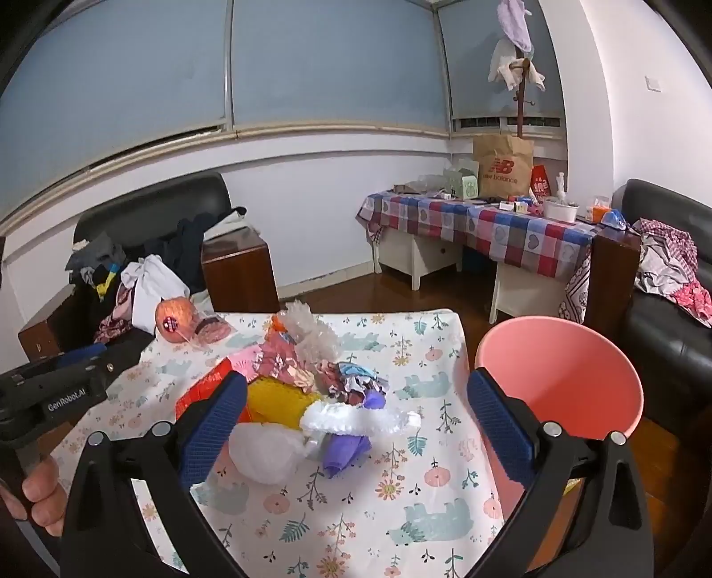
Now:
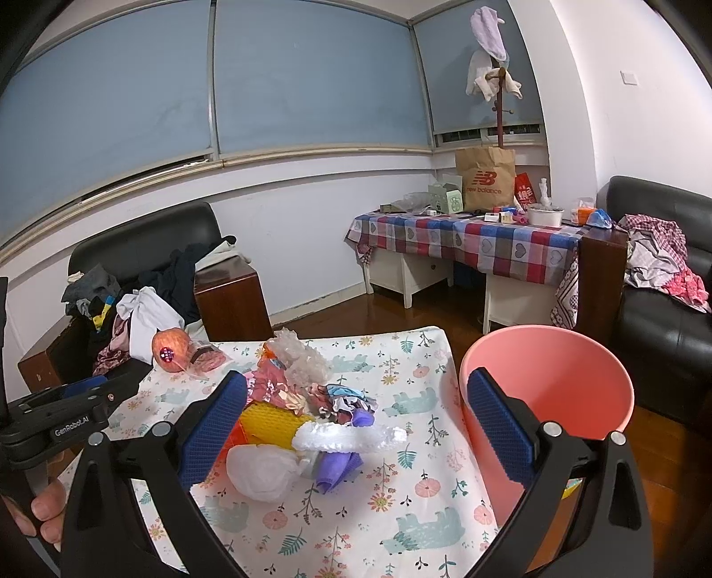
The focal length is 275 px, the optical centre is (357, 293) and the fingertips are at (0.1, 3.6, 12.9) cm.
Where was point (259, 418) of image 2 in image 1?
[264, 394]
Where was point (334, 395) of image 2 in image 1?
[346, 373]
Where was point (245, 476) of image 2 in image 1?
[247, 456]
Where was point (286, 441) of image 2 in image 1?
[293, 420]
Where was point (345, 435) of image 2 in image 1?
[356, 417]
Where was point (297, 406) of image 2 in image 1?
[305, 383]
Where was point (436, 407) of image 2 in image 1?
[449, 393]
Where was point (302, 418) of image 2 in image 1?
[311, 396]
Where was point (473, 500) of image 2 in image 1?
[483, 493]
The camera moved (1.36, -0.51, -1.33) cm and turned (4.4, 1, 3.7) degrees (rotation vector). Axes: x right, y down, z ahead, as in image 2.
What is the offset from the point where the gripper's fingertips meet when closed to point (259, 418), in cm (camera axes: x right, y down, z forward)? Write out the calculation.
Match in image 1: (264, 394)
Lens distortion: too large to triangulate
Depth ~ 26.3 cm
Right of the camera ~ -10.7 cm
Down from the camera ~ 13.6 cm
From the fingertips = (right, down, depth) - fingertips = (-10.7, 13.6, 26.3) - (0.1, 3.6, 12.9) = (-10.8, 10.0, 13.4) cm
Between the fingers? no
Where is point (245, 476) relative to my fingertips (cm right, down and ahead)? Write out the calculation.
Match in image 1: (247, 456)
Lens distortion: too large to triangulate
Depth ~ 19.3 cm
Right of the camera ~ -10.2 cm
Down from the camera ~ 16.6 cm
From the fingertips = (right, down, depth) - fingertips = (-10.2, 16.6, 19.3) - (0.1, 3.6, 12.9) = (-10.3, 13.0, 6.4) cm
Between the fingers? no
